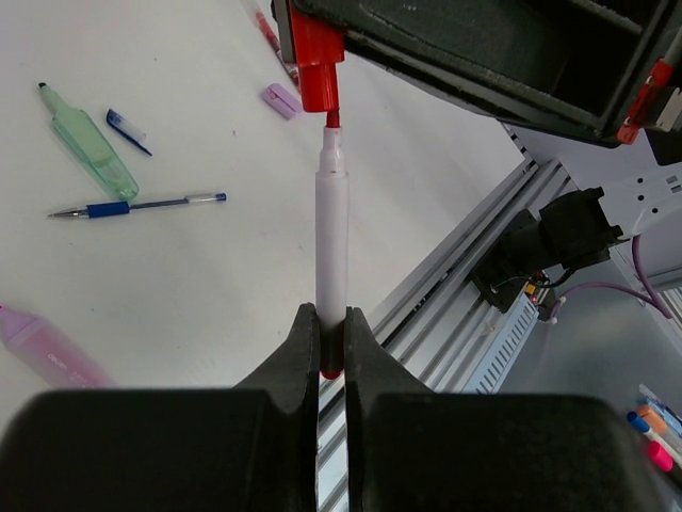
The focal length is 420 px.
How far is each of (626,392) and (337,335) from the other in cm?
70.0

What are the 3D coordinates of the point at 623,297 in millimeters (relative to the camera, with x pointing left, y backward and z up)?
(-498, -728, -66)

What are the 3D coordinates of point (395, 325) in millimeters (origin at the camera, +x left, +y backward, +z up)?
(-57, -444, -70)

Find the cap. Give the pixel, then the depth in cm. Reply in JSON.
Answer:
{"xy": [317, 59], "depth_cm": 9.0}

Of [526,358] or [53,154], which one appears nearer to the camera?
[53,154]

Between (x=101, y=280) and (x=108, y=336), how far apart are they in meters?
0.04

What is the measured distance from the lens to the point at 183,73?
0.41m

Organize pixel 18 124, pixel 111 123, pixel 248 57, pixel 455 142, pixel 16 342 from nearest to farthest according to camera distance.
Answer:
pixel 16 342, pixel 18 124, pixel 111 123, pixel 248 57, pixel 455 142

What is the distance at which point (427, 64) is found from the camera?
93 mm

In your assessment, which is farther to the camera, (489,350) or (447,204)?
(447,204)

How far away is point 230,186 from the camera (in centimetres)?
39.5

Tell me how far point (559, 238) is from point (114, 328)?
1.543 feet

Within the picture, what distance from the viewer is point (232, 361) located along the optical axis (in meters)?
0.34

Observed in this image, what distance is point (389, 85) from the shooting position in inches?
22.98

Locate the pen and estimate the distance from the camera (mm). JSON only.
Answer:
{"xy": [331, 234], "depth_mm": 112}

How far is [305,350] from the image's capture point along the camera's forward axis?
0.10 m

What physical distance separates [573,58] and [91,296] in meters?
0.32

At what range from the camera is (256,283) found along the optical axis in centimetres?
37.4

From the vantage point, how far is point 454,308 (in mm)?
497
